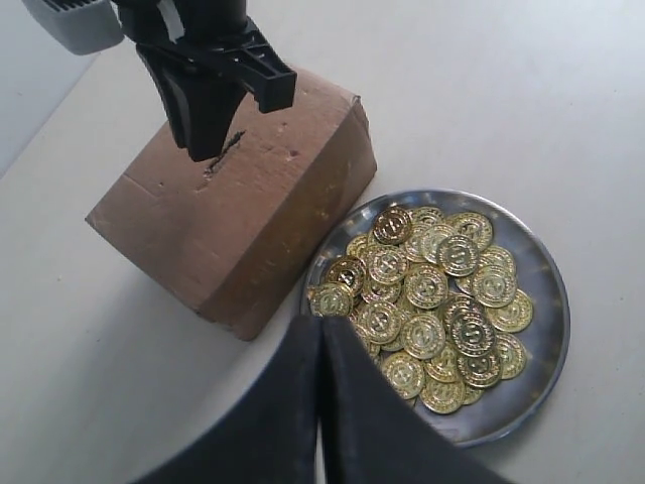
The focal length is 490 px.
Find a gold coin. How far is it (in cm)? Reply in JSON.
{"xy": [401, 370], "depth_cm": 38.1}
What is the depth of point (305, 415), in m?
0.075
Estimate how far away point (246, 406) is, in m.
0.077
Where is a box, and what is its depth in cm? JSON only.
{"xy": [227, 236], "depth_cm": 35.1}
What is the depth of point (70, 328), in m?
0.480
